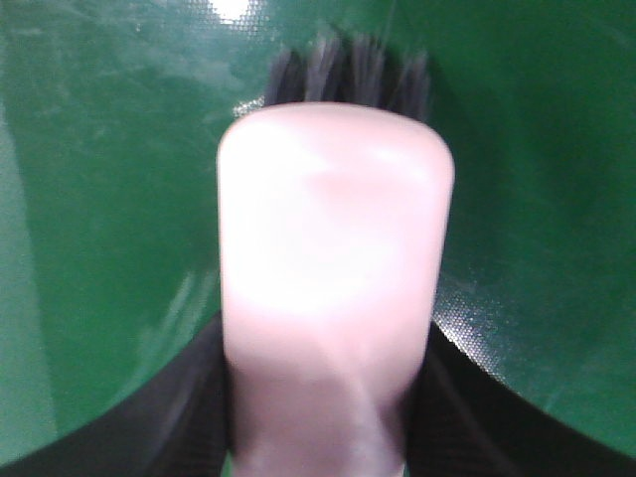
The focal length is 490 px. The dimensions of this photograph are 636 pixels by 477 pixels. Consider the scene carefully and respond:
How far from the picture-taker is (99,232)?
15.3 cm

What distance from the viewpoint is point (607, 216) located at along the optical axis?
0.440ft

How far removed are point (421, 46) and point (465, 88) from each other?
15 mm

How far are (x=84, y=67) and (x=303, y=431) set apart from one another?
10.7 cm

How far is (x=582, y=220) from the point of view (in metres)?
0.14

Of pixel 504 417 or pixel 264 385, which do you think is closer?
pixel 504 417

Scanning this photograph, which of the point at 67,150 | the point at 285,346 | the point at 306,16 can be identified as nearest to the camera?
the point at 285,346

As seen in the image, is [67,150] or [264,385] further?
[67,150]

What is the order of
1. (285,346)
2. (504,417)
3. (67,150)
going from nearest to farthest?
(504,417) < (285,346) < (67,150)

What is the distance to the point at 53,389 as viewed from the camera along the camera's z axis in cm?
18.8

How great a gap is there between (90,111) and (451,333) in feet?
0.41

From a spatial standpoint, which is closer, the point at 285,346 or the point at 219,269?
the point at 285,346

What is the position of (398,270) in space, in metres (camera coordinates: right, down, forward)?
(0.015, 0.009, 0.094)

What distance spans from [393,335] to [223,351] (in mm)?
36

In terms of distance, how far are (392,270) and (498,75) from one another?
61 millimetres

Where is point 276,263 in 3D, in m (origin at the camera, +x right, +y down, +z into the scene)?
(-0.008, 0.008, 0.092)

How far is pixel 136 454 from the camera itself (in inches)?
2.52

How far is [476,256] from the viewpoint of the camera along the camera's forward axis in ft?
0.47

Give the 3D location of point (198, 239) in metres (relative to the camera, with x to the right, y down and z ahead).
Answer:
(-0.037, 0.005, 0.151)

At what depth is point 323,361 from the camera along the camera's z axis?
0.10 meters

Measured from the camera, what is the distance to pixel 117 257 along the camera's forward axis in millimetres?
157

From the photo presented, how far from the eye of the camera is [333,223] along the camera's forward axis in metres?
0.09

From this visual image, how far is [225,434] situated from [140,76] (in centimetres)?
9.2
